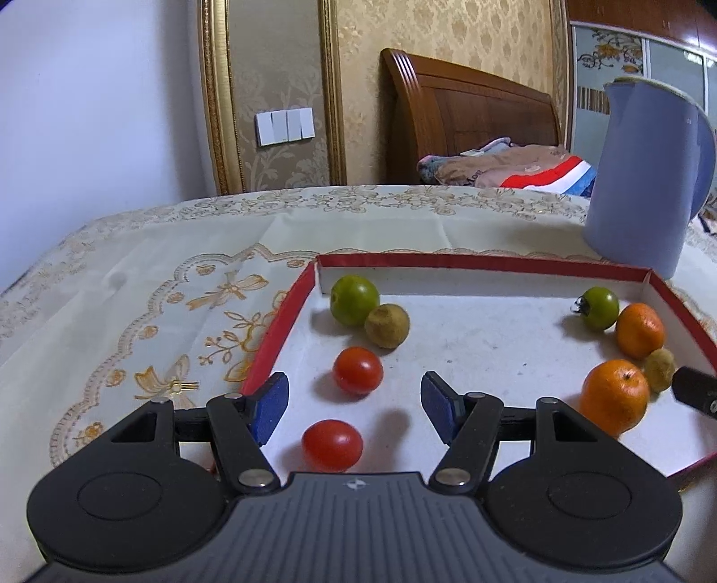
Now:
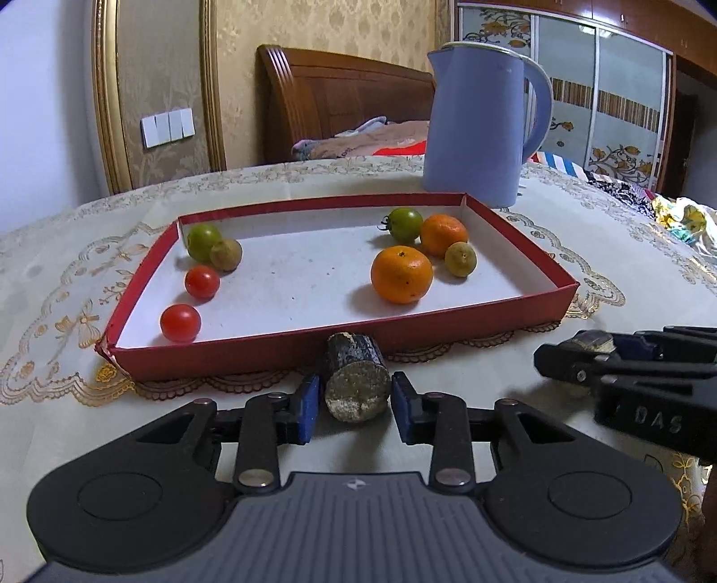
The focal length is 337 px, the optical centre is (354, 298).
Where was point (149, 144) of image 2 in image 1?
[263, 142]
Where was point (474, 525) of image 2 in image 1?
on the gripper
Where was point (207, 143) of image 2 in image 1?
[327, 148]
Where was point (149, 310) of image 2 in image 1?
hidden
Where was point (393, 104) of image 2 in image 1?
[516, 125]
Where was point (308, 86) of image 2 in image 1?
[434, 98]
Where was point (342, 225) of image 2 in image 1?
[522, 294]
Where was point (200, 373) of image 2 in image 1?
hidden
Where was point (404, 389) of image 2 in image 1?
on the gripper
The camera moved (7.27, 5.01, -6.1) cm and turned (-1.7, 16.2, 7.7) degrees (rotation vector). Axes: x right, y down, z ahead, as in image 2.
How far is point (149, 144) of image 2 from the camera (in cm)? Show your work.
In image 1: (263, 142)
Lens distortion: too large to triangulate
Depth ≈ 72.7 cm
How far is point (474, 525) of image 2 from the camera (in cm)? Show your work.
In image 1: it moves with the camera, so can't triangulate
Depth ≈ 4.6 cm
